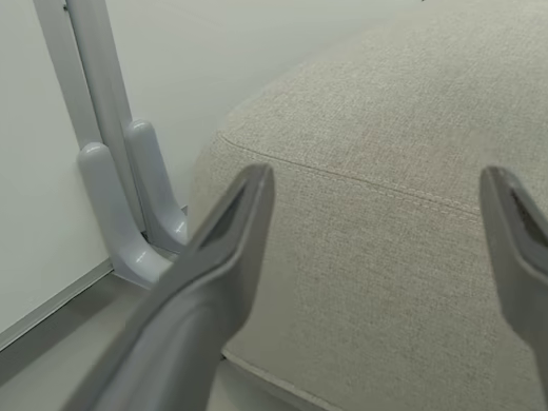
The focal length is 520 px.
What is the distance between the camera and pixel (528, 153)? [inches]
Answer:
It's roughly 12.7 inches from the lens.
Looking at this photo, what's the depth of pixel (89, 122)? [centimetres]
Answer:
Somewhere near 64.3 centimetres.
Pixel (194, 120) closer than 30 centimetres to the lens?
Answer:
no
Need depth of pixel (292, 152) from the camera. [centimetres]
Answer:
Roughly 39.6 centimetres.
